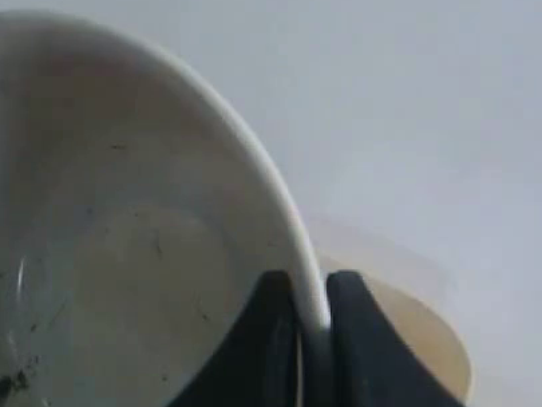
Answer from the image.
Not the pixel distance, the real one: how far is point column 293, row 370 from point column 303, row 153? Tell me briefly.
About 33.5cm, straight-line.
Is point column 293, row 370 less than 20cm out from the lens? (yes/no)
yes
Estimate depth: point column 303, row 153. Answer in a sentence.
Its depth is about 42.1cm.
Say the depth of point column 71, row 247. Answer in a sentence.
It's about 16.7cm away.
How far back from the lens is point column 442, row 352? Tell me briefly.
Roughly 34.0cm from the viewpoint.
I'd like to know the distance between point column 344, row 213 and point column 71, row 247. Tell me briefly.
27.2cm
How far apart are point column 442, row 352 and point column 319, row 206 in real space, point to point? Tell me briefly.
12.8cm
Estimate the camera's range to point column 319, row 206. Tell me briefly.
Roughly 43.0cm.
